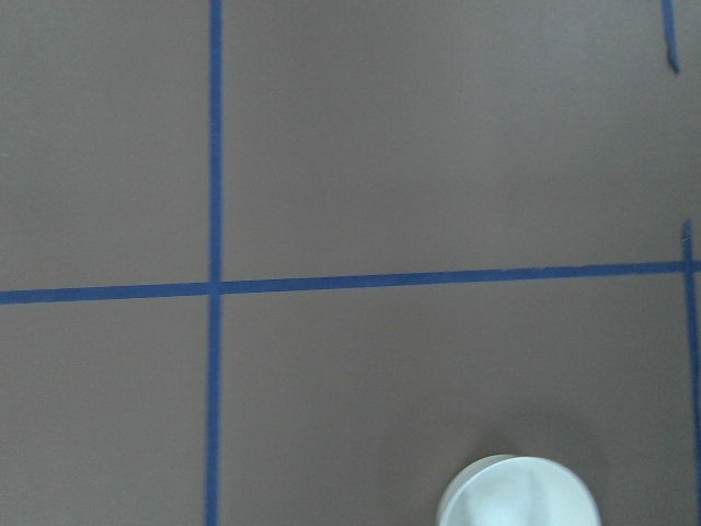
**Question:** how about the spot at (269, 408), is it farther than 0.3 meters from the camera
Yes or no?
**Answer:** Yes

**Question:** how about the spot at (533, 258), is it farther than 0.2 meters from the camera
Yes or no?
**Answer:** Yes

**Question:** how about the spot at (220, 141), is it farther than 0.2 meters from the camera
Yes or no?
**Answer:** Yes

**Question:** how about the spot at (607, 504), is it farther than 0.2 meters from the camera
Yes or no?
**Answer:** Yes

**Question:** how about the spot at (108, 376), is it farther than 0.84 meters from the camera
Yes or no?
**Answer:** No

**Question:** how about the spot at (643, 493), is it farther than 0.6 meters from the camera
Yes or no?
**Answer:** No

